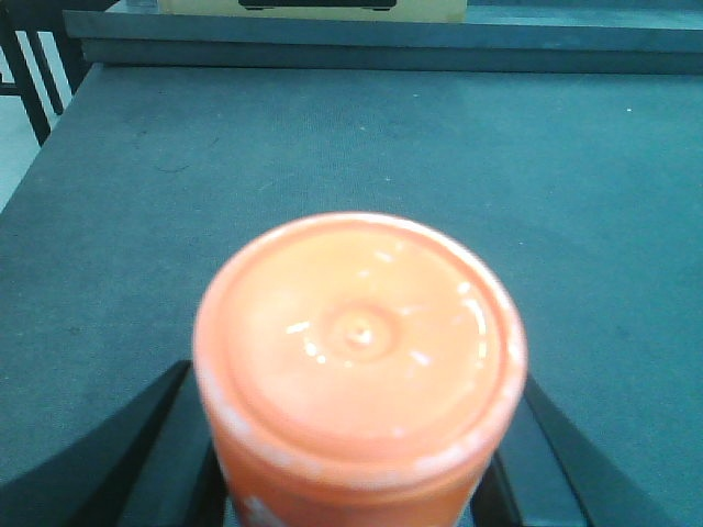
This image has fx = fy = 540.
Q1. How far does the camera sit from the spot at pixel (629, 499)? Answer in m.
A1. roughly 0.074 meters

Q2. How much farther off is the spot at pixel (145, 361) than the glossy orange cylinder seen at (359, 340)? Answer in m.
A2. roughly 0.357 meters

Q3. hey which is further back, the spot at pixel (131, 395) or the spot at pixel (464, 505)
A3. the spot at pixel (131, 395)

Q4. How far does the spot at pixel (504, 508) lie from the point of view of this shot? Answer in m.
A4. roughly 0.077 meters

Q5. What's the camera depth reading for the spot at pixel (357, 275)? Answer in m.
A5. roughly 0.094 meters

